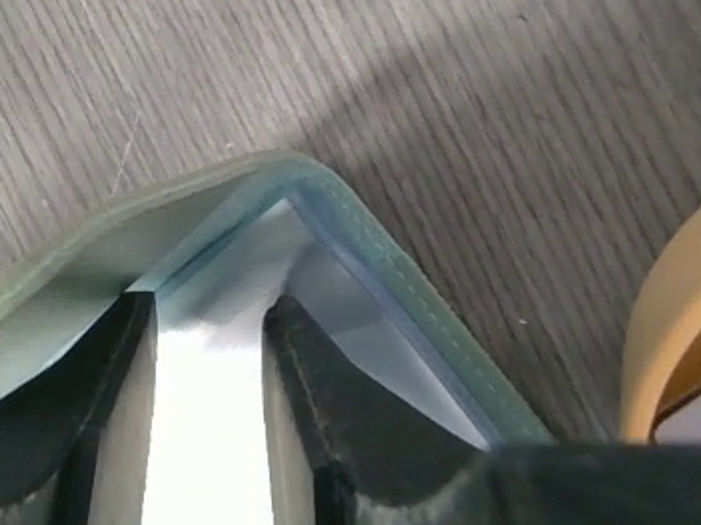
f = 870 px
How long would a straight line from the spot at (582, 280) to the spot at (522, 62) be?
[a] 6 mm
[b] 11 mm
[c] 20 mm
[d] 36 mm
d
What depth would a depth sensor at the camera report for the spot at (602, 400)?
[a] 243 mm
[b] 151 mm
b
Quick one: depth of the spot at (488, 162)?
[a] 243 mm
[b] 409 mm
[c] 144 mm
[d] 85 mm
c
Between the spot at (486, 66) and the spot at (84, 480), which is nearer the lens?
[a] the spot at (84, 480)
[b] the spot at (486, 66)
a
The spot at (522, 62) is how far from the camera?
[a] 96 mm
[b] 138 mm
b
